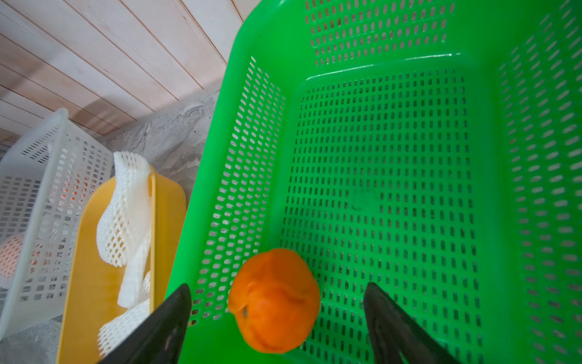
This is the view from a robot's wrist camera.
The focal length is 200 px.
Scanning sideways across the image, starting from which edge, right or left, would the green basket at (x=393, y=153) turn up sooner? right
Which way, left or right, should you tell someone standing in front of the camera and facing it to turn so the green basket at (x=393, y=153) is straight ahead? left
